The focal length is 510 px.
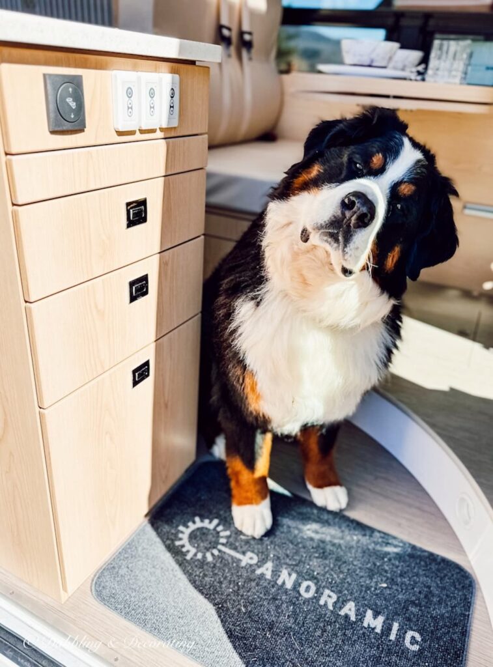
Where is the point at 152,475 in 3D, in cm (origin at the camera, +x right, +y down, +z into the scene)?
(-26, 39, 142)

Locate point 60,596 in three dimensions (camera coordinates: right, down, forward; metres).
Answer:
(-0.43, 0.61, 1.19)

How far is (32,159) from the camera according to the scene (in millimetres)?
819

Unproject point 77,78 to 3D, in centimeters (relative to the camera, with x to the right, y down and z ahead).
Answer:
(-28, -42, 85)

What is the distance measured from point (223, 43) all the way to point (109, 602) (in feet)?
6.12

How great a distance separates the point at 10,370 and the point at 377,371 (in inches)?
33.7

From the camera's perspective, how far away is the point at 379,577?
1343 millimetres

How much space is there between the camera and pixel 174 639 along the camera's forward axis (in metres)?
1.14

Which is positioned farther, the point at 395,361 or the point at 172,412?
the point at 395,361

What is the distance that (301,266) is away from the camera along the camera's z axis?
113cm

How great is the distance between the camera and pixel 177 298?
4.31 feet

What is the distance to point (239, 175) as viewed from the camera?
1.58 m

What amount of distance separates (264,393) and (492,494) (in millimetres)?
668

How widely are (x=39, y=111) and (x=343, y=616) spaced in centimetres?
124

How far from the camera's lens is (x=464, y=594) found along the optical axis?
1.32 metres

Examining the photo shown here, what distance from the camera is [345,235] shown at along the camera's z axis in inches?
40.4

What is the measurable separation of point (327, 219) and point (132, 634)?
1.00 meters

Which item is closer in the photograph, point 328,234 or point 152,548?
point 328,234

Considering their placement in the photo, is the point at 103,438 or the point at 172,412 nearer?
the point at 103,438

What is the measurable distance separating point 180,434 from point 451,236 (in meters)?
0.91

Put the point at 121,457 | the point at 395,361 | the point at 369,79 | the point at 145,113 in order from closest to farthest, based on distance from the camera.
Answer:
1. the point at 145,113
2. the point at 121,457
3. the point at 369,79
4. the point at 395,361

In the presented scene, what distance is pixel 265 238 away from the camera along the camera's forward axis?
1.20m

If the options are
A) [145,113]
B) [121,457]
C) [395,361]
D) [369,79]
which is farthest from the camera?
[395,361]
